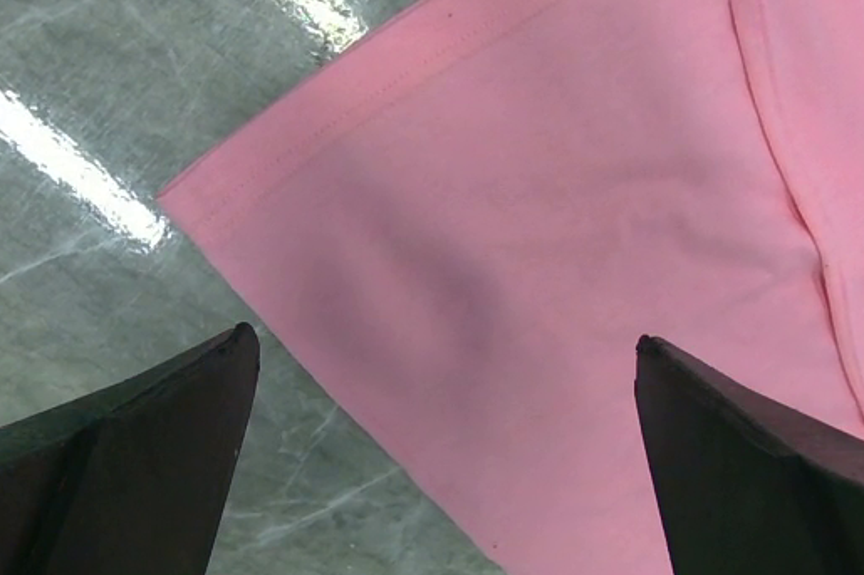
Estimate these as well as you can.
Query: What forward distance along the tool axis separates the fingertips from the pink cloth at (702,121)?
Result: 13.3cm
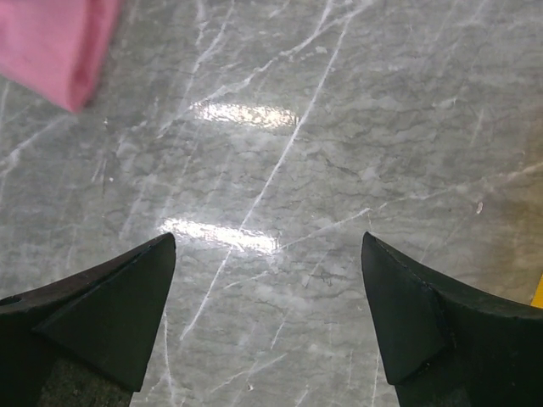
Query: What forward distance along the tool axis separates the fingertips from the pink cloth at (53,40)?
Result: 21.6cm
